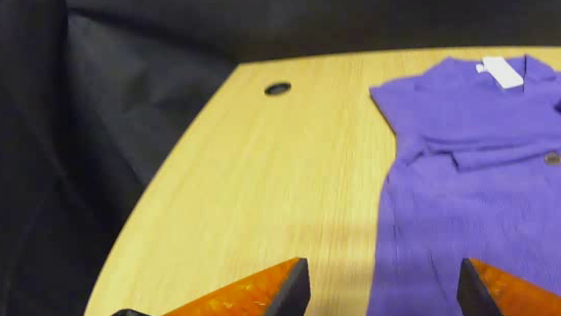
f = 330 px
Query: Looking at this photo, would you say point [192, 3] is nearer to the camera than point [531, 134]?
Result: No
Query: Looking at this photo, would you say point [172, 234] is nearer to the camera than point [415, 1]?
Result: Yes
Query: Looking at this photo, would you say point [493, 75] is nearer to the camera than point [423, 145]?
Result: No
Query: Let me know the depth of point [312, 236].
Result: Around 386 millimeters
